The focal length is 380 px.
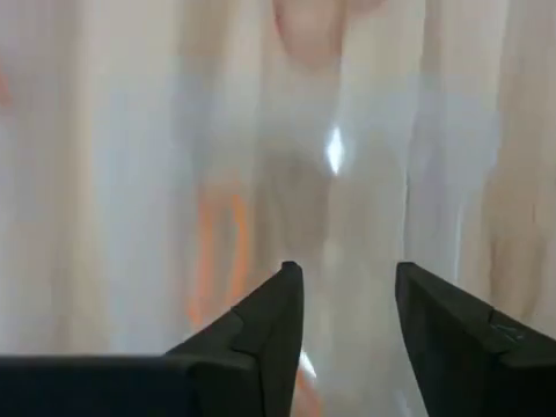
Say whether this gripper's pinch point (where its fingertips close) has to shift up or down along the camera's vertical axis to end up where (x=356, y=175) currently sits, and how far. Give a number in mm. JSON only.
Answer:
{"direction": "up", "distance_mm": 39}

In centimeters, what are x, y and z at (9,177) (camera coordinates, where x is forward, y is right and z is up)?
(21.0, -13.9, 1.6)

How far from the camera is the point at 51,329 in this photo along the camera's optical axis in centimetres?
22.1

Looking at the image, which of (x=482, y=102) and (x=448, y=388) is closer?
(x=448, y=388)

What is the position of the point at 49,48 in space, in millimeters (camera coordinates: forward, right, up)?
(201, -115, 81)

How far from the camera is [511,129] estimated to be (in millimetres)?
203

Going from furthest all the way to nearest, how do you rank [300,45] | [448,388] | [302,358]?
1. [302,358]
2. [300,45]
3. [448,388]

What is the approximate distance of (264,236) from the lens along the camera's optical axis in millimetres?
212

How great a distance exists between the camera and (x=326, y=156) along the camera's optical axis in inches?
8.11

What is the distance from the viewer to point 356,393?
223mm

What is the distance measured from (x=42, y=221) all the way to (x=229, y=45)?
137mm

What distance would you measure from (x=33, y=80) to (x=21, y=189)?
0.185ft

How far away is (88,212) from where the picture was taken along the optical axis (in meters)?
0.212

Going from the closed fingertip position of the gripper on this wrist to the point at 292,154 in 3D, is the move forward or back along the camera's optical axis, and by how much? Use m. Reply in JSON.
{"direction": "forward", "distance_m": 0.098}

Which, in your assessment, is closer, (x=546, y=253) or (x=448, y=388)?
(x=448, y=388)

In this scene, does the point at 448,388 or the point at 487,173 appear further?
the point at 487,173

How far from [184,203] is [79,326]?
9.2 cm

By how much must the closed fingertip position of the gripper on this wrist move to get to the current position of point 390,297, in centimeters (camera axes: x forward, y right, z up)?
(10.9, 4.5, -3.3)

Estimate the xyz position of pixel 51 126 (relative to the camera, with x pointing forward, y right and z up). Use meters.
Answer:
(0.206, -0.116, 0.042)

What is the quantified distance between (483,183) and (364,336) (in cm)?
11.4

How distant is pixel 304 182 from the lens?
0.683ft

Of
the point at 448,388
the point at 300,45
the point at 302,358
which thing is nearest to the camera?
the point at 448,388

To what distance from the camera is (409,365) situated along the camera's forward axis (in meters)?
0.221

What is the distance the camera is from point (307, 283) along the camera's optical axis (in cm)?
21.6

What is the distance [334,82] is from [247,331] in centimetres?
16.6

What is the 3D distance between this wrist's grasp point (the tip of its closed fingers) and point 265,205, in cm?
10.8

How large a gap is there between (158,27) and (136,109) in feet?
0.142
